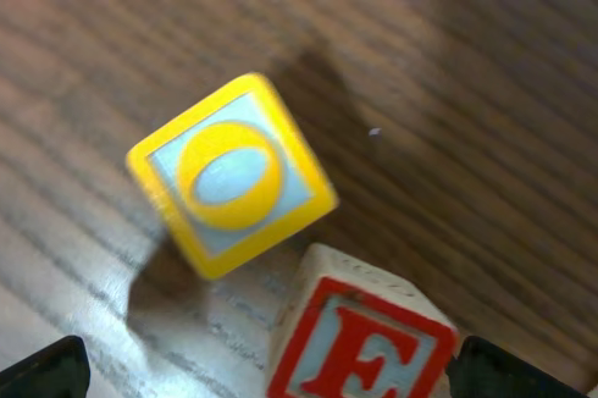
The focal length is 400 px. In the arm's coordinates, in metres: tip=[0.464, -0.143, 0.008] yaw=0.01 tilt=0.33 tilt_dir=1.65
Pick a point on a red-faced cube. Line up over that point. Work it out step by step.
Red-faced cube: at (364, 336)
Going straight down, the gripper lands at: (263, 360)
Error right in the image ≈ 0.020 m
Error up in the image ≈ 0.015 m
Image right, in the arm's axes = (cos(yaw), sin(yaw)) = (cos(0.01), sin(0.01)) = (1.000, 0.010)
Image up, in the arm's axes = (-sin(yaw), cos(yaw)) = (-0.010, 1.000)
Move = error right × image right + error up × image up = 0.020 × (1.000, 0.010) + 0.015 × (-0.010, 1.000) = (0.020, 0.015) m
Goal = tip + move = (0.464, -0.143) + (0.020, 0.015) = (0.484, -0.128) m
Length of the move = √(0.020² + 0.015²) = 0.025 m
Lined up before the move (within 0.02 m)? 0.025 ≥ 0.02, so no
